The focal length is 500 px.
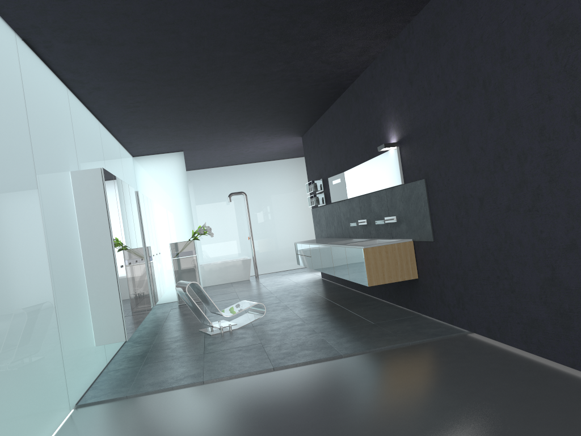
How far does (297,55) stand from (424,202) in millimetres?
2617

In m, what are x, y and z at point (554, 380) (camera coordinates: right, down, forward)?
(2.13, 1.22, 4.06)

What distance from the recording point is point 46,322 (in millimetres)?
4655

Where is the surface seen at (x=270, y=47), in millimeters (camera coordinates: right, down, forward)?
(-249, -2305, 6389)

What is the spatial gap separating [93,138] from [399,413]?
6476mm

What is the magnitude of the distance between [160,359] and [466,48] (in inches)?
206

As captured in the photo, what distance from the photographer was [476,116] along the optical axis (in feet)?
16.6

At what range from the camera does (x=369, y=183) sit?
8424mm

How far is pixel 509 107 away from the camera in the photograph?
14.8 ft

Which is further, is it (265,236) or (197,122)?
(265,236)

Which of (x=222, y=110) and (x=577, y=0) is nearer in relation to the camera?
(x=577, y=0)

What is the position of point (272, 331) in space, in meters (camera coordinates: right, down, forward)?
(-0.27, 1.52, 7.42)

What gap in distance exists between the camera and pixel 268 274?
16.7 metres

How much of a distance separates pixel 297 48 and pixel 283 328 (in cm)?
396

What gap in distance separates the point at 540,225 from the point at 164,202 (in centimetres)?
1003

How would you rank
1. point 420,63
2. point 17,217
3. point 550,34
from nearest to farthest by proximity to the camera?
1. point 550,34
2. point 17,217
3. point 420,63

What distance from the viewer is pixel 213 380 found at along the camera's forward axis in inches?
212

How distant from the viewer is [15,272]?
4.09 m

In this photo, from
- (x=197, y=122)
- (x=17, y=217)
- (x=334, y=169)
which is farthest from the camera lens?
(x=334, y=169)

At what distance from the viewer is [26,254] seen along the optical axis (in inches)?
174

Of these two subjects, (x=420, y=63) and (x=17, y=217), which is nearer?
(x=17, y=217)

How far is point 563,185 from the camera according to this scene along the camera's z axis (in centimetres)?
398

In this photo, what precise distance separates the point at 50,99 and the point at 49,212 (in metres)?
1.52
